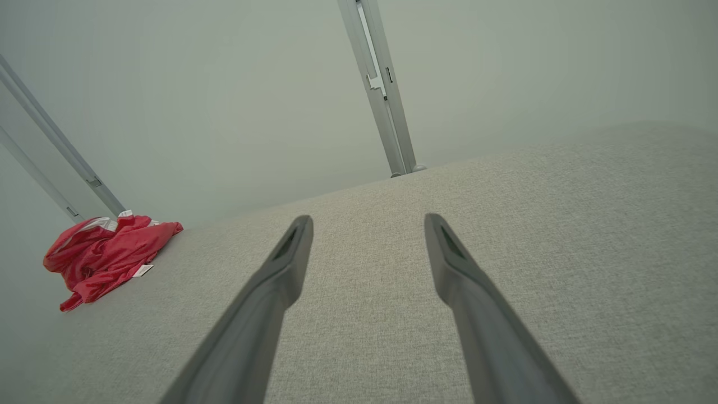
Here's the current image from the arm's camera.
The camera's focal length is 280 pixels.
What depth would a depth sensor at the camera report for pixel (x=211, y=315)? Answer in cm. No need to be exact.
31 cm
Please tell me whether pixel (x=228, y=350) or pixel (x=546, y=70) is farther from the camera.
pixel (x=546, y=70)
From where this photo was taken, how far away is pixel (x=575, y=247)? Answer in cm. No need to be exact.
24 cm
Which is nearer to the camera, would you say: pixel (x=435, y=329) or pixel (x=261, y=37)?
pixel (x=435, y=329)
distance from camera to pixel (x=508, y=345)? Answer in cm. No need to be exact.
6 cm
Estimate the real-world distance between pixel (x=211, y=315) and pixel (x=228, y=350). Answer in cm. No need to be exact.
30 cm
